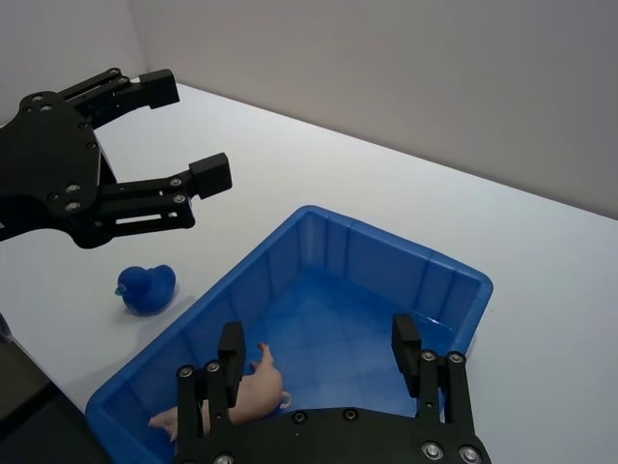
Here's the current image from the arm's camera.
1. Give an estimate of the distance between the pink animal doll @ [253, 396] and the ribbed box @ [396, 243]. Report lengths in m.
0.164
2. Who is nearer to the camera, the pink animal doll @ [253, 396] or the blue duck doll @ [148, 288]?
pink animal doll
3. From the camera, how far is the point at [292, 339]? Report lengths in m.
0.330
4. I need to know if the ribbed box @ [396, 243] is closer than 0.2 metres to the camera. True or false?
False.
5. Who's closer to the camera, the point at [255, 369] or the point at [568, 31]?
point at [255, 369]
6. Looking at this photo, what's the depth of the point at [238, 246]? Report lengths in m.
0.426
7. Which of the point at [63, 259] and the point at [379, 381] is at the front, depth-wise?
point at [379, 381]
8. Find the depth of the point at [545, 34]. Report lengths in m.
0.403
